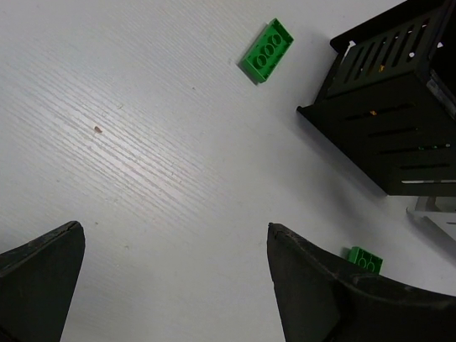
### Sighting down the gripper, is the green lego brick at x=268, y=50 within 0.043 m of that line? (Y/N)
N

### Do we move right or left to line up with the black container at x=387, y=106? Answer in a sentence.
To reach the black container at x=387, y=106, the hand has to go right.

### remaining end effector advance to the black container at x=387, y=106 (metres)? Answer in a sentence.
Projected onto the approach axis, the distance from the fingertips to the black container at x=387, y=106 comes to 0.169 m.

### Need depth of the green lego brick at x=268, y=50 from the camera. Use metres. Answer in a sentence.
The depth of the green lego brick at x=268, y=50 is 0.348 m.

